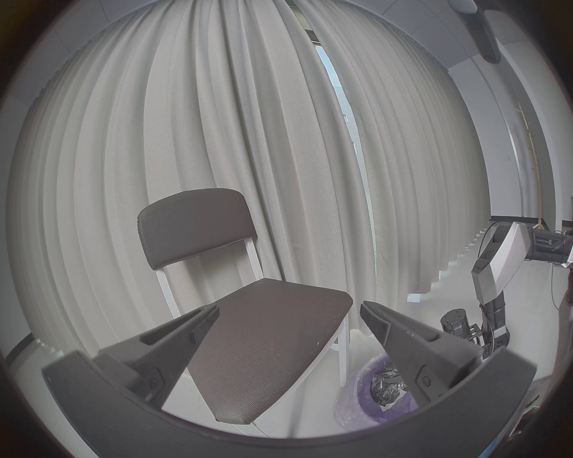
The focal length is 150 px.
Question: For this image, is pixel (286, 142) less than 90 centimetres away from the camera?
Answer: Yes

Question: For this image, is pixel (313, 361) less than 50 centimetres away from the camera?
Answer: Yes

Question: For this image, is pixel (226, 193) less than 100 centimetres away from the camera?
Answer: Yes

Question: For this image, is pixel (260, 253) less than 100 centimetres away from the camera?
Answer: Yes

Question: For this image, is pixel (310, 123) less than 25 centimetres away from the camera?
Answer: No

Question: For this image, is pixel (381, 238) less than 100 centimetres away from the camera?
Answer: Yes

